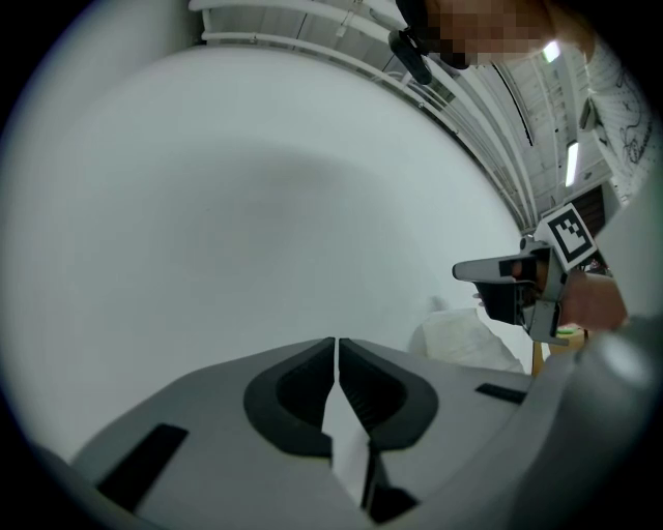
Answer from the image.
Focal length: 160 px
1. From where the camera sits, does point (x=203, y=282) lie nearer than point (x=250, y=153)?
Yes
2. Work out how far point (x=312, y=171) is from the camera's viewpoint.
18.7 cm
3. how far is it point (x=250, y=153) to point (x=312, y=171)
8.4 cm
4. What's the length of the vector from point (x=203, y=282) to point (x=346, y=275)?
13.6 cm
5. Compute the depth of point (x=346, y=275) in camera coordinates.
16.4 cm
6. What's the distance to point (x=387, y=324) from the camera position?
16.8 cm
